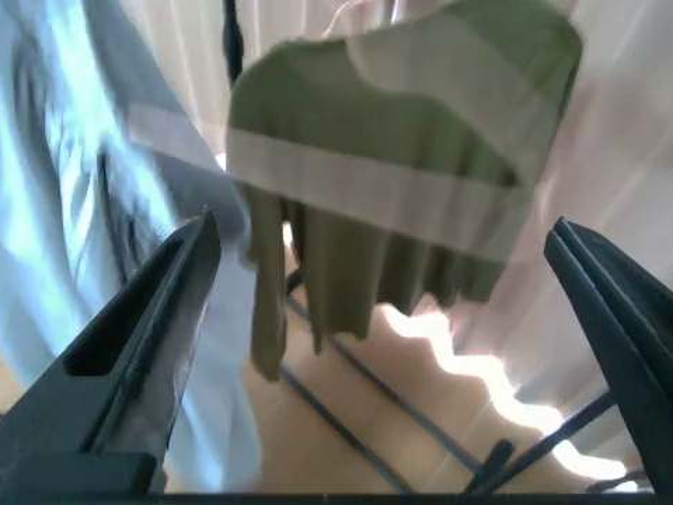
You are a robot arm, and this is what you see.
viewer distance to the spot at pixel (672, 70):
54.8 centimeters.
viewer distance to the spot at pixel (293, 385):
114.2 centimeters.
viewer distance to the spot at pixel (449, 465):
104.1 centimeters.
